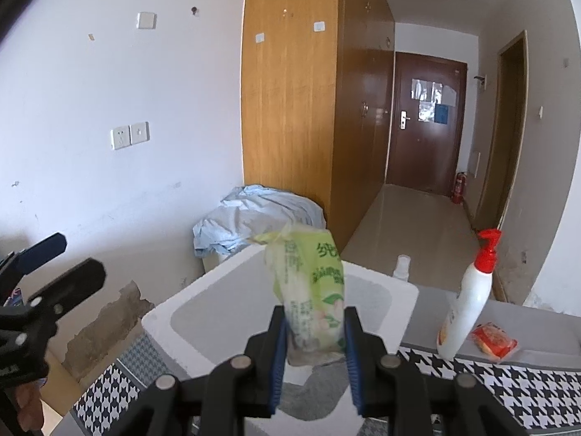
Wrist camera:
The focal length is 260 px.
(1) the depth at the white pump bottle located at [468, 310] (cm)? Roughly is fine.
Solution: 27 centimeters.
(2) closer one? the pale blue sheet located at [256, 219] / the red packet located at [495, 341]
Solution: The red packet.
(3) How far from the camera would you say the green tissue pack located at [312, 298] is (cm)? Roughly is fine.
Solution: 12 centimeters.
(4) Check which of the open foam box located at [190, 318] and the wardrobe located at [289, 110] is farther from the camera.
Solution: The wardrobe.
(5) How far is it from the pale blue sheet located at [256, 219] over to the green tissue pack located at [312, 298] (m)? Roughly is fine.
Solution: 1.20 meters.
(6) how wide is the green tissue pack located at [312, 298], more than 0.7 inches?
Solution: Yes.
